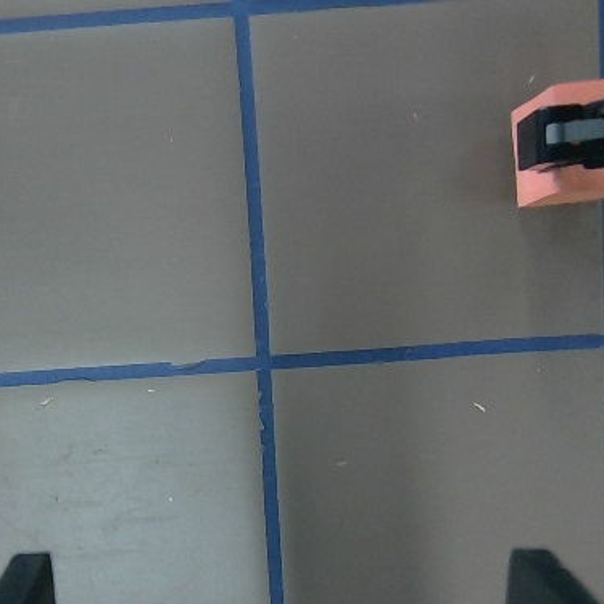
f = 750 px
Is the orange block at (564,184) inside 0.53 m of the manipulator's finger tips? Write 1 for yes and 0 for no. 1
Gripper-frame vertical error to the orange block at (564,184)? up 0.094 m
